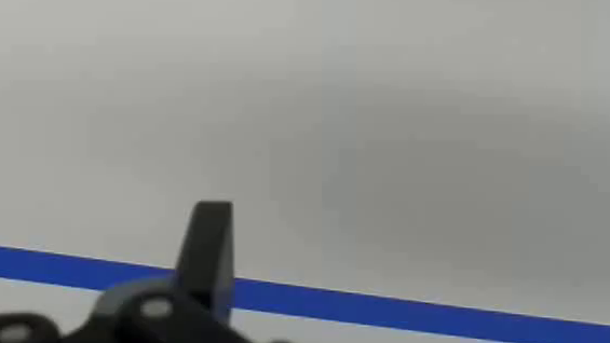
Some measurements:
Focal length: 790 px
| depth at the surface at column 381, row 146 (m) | 0.490 |
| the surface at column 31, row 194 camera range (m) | 0.494 |
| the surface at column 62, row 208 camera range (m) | 0.499 |
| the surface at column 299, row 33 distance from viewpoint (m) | 0.459 |
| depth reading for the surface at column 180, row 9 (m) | 0.449 |
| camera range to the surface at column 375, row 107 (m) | 0.479 |
